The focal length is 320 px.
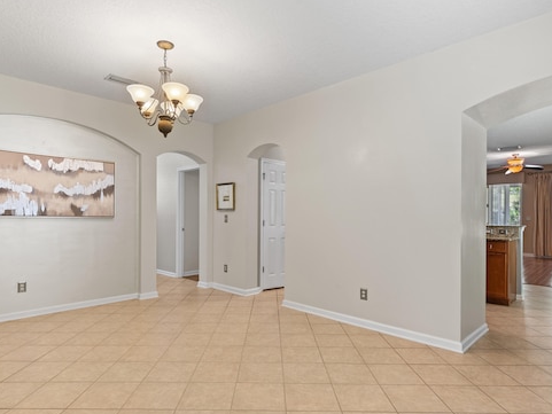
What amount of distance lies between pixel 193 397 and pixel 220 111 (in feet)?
12.8

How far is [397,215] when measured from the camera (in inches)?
133

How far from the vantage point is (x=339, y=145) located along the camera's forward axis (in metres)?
3.90

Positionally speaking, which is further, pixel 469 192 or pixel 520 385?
pixel 469 192

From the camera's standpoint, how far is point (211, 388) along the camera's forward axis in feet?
7.41

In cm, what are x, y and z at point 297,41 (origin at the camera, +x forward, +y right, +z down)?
(297, 19, -148)

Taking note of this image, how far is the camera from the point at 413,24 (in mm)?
2714

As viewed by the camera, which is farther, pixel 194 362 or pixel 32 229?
pixel 32 229

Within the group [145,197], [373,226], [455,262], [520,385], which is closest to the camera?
[520,385]

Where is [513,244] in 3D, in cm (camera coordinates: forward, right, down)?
(466, 335, 54)

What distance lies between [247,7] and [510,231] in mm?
4755

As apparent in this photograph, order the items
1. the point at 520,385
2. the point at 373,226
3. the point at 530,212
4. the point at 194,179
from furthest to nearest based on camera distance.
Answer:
the point at 530,212 → the point at 194,179 → the point at 373,226 → the point at 520,385

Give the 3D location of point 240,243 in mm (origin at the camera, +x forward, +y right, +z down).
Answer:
(5125, -573, 588)

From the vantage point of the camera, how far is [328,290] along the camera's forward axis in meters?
3.93

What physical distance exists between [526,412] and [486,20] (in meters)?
2.84

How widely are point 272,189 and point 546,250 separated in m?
9.23

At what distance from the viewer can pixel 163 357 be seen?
9.02ft

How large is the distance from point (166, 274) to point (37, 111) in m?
3.88

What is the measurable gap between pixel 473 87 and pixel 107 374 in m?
3.87

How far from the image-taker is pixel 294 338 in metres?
3.23

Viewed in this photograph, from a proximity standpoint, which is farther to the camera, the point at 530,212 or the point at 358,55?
the point at 530,212

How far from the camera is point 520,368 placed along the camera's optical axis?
2.63 meters

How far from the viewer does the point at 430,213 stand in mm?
3168
